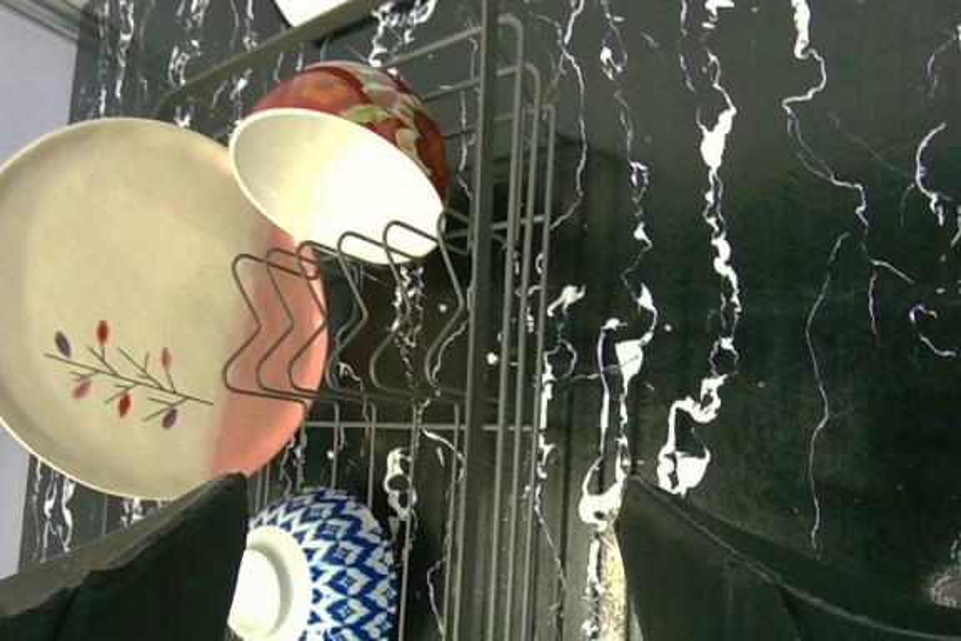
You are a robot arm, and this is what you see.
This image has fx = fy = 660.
The distance from the rack seen at [424, 421] to the blue-and-white patterned bowl seen at [314, 608] is 12.4 cm.
The breadth of the red-flowered cream bowl seen at [339, 151] is about 10.4 cm.
The distance between the lens and the pale round plate seen at [102, 317] is 34.1 cm.
Depth-wise, of the rack and the blue-and-white patterned bowl seen at [314, 608], the nearer is the blue-and-white patterned bowl.
